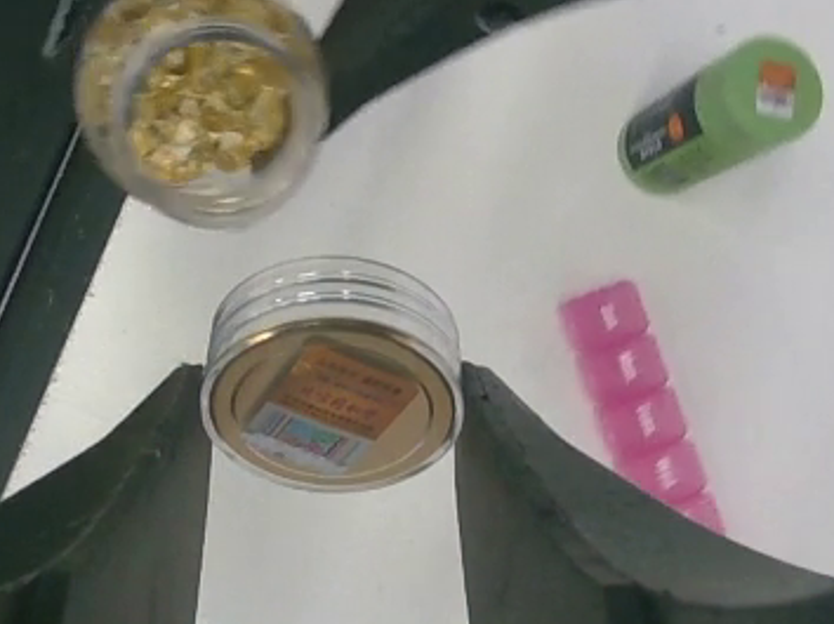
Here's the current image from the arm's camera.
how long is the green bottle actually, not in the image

~0.108 m

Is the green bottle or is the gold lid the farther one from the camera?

the green bottle

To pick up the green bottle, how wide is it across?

~0.045 m

